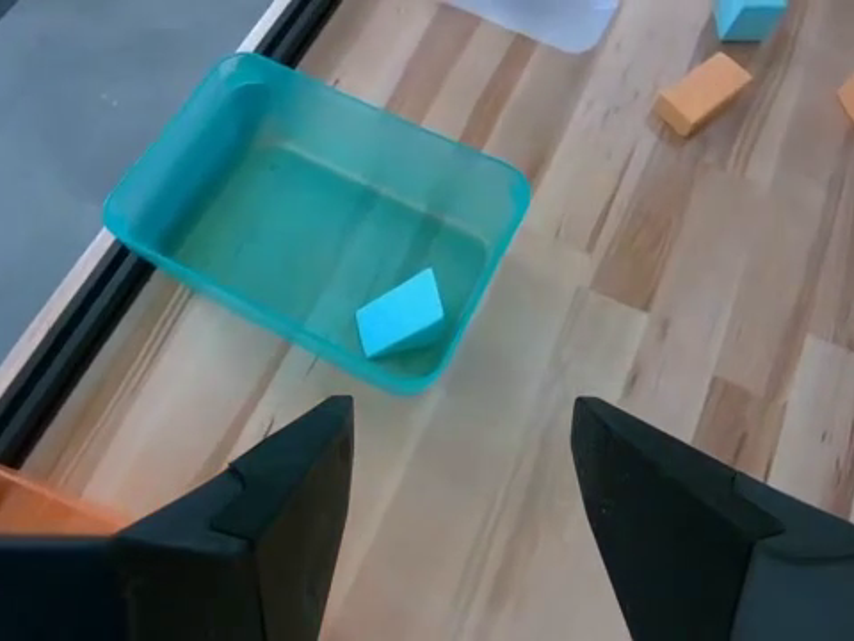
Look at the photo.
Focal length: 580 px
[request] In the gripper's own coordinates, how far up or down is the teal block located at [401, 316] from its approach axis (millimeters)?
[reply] down 44 millimeters
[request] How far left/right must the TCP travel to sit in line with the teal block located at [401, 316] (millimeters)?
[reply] left 21 millimeters
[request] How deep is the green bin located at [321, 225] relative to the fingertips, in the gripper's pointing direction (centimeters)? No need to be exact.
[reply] 25 centimeters
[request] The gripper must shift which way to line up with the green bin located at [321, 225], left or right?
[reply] left
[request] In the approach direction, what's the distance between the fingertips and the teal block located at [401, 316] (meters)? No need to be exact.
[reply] 0.19 meters
